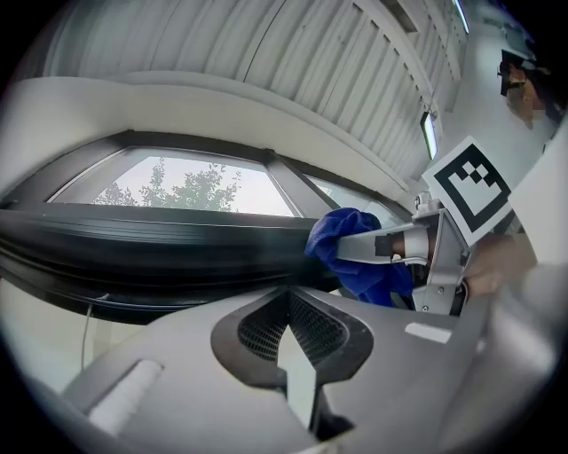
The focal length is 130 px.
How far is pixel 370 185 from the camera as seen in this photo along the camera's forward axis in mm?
1528

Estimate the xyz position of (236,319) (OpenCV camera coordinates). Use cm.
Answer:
(-2.6, 5.2, 6.1)

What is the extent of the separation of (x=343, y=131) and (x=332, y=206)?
42.61 inches

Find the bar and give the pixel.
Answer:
(133, 252)

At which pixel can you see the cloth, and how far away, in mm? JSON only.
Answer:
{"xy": [361, 279], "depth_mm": 133}

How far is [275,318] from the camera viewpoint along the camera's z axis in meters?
0.087

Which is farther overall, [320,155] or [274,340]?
[320,155]

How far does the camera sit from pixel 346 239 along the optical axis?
0.455ft

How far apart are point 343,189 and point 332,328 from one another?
1.393 meters

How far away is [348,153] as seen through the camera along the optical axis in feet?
3.649

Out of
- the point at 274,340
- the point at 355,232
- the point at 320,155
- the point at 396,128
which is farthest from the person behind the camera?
the point at 396,128

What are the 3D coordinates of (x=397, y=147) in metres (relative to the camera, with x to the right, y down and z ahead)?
(1.687, -1.164, 1.514)

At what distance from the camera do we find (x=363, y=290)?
13.0 cm

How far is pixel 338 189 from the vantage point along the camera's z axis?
1.241 m

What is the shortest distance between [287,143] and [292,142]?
36 millimetres

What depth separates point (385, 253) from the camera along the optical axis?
10.2cm

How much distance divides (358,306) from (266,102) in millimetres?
1047

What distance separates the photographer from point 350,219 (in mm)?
147

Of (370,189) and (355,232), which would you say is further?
(370,189)
